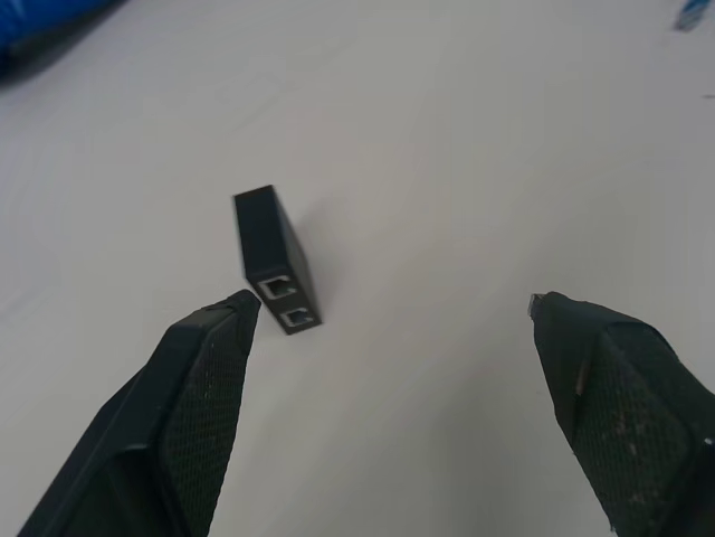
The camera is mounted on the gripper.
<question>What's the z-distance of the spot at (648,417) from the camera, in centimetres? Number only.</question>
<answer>6.0</answer>
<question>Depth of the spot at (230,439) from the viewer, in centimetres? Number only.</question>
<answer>8.3</answer>
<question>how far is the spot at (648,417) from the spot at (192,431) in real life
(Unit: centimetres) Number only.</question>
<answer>6.5</answer>
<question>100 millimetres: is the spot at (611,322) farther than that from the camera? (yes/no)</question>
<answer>no</answer>
